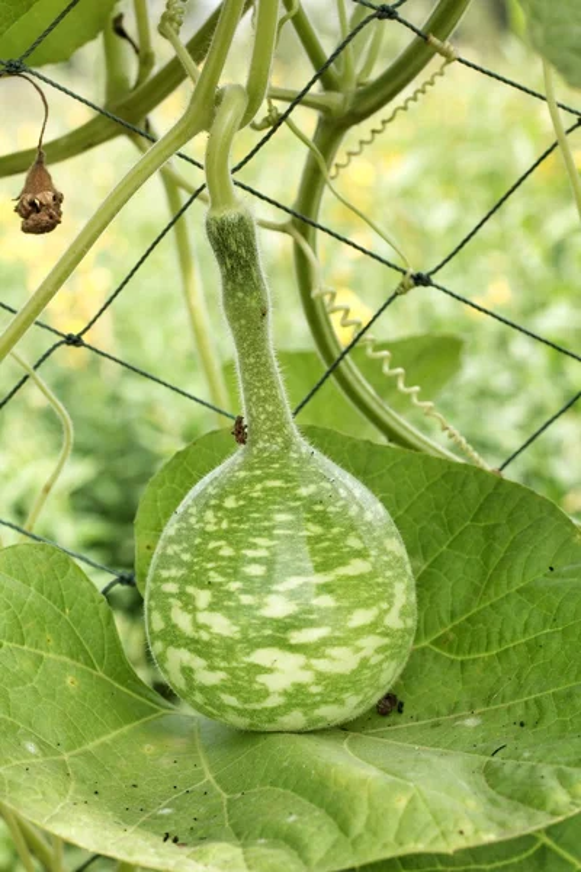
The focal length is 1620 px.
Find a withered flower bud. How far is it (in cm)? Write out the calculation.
Pixel: (39, 199)
Edges: (39, 148), (39, 233)
Apparent span = 233 - 148 = 85 px
True span ≈ 2.8 cm
Distance = focal length * true span / apparent span = 1620 * 2.8 / 85 = 53.4 cm
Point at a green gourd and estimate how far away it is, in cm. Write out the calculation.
Pixel: (276, 555)
Edges: (237, 211), (298, 730)
Apparent span = sqrt((298 - 237)^2 + (730 - 211)^2) = 523 px
True span ≈ 16.8 cm
Distance = focal length * true span / apparent span = 1620 * 16.8 / 523 = 52.0 cm
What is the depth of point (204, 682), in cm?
52.2
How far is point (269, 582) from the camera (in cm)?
51.6
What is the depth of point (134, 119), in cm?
63.6
